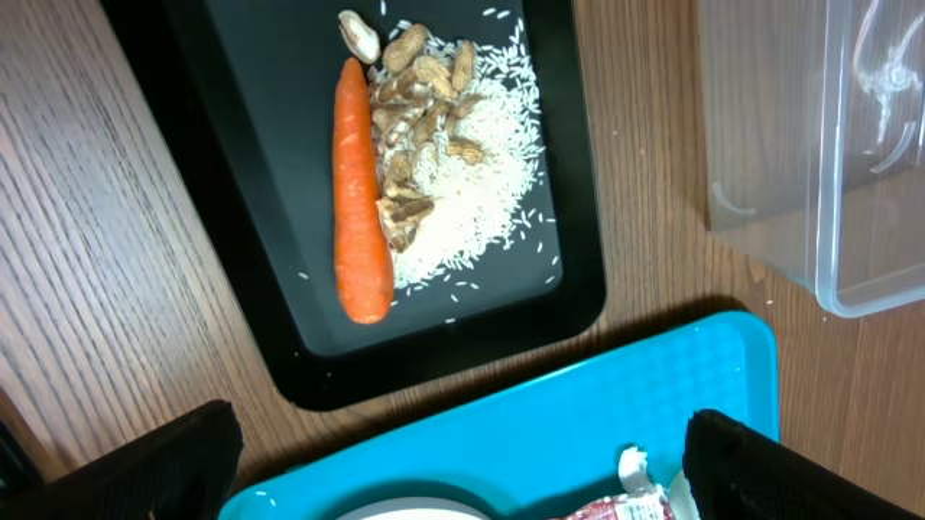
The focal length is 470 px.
What sign is the black tray at (236, 59)'s horizontal offset from centre if rightward counts as positive, positive or negative? negative
Should someone who says the carrot appears left of the gripper in the wrist camera view be corrected? no
As the wrist camera sees it, which direction, left or right, brings the gripper toward contact with the carrot? left
